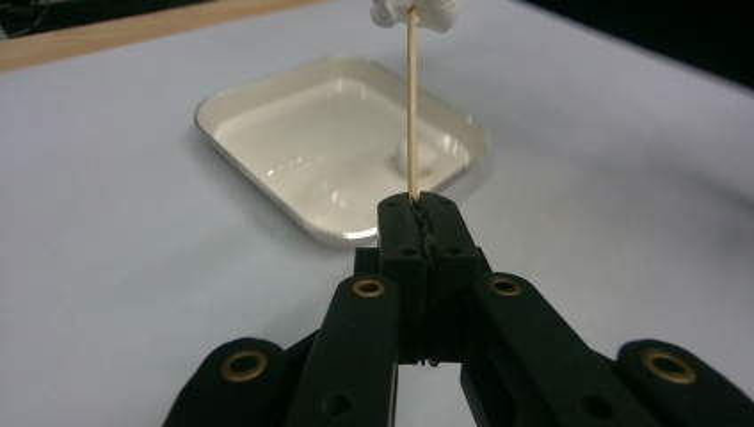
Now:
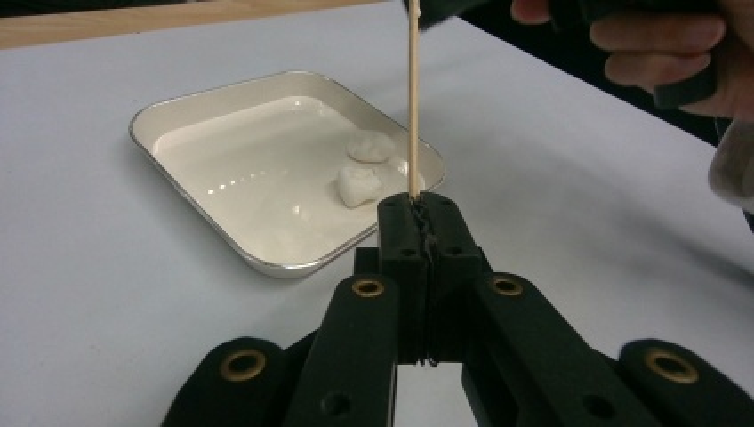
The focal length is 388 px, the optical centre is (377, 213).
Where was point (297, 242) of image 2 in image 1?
[354, 214]
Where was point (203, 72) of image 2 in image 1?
[251, 62]
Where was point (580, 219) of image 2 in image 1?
[631, 184]
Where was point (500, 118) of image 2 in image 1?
[542, 88]
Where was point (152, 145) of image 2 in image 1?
[215, 131]
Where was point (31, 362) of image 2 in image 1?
[139, 320]
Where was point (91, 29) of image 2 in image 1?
[146, 32]
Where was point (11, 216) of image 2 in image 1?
[105, 200]
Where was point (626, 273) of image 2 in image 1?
[682, 234]
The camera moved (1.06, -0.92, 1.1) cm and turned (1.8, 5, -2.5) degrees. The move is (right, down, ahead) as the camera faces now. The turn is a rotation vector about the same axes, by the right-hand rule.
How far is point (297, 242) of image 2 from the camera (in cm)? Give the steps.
Match in image 1: (354, 214)
Lens distortion: small
Without the rotation = (354, 214) rotated by (-1.8, -5, 2.5) degrees = (319, 225)
Shift in x = 319 - 297 = 22 px
Pixels from centre = 319 - 377 = -58 px
Depth = (focal length · move right - pixels from centre · move ahead) / shift = (388 · 1.06 - (-58) · 1.1) / 22 = (411.28 - (-63.8)) / 22 = 475.08 / 22 = 21.6 cm
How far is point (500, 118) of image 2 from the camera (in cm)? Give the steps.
Match in image 1: (542, 88)
Lens distortion: small
Without the rotation = (542, 88) rotated by (-1.8, -5, 2.5) degrees = (507, 111)
Shift in x = 507 - 500 = 7 px, too small to triangulate
Depth ≈ 36.1 cm
